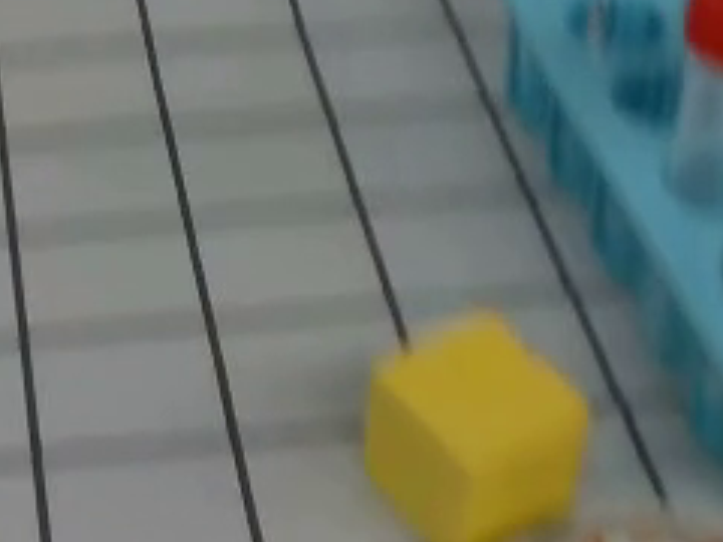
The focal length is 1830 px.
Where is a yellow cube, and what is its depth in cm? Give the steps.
Position in the image: (477, 429)
Edge pixels: (424, 340), (527, 528)
Size in pixels = sqrt((527 - 424)^2 + (528 - 340)^2) = 214 px
Real size: about 4.9 cm
Depth = focal length * real size / size in pixels = 1830 * 4.9 / 214 = 41.9 cm
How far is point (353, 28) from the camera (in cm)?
61.1
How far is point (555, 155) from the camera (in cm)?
54.9
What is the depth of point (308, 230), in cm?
52.9
